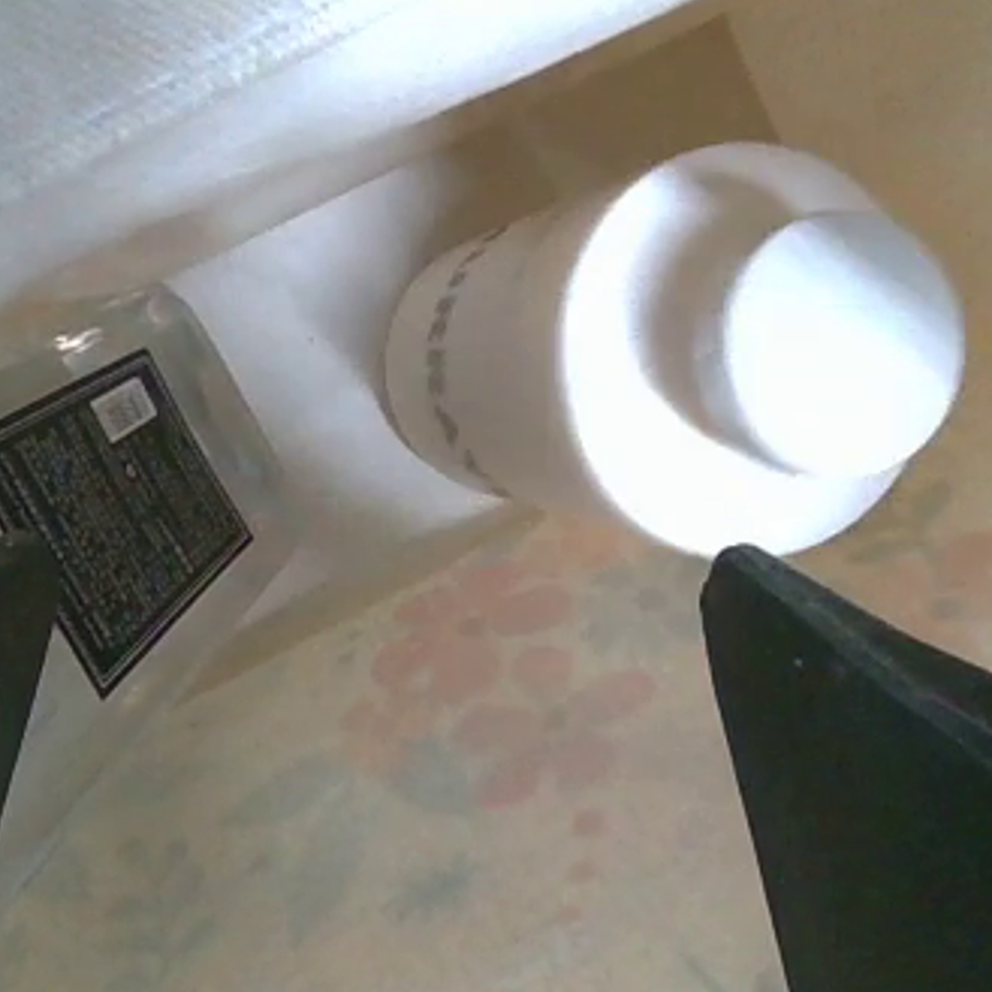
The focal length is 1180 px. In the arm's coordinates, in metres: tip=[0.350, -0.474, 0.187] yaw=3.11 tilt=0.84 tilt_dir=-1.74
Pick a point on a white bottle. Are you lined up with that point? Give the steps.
White bottle: at (628, 357)
Spot straight below the gripper: (286, 460)
Gap right in the image ≈ 0.044 m
Gap up in the image ≈ 0.026 m
Image right, in the arm's axes = (cos(yaw), sin(yaw)) = (cos(3.11), sin(3.11)) = (-1.000, 0.032)
Image up, in the arm's axes = (-sin(yaw), cos(yaw)) = (-0.032, -1.000)
Move = gap right × image right + gap up × image up = 0.044 × (-1.000, 0.032) + 0.026 × (-0.032, -1.000) = (-0.045, -0.025) m
New position = tip + move = (0.350, -0.474) + (-0.045, -0.025) = (0.305, -0.499) m
Length of the move = √((-0.045)² + (-0.025)²) = 0.051 m
Lined up (within 0.02 m)? 0.051 ≥ 0.02, so no
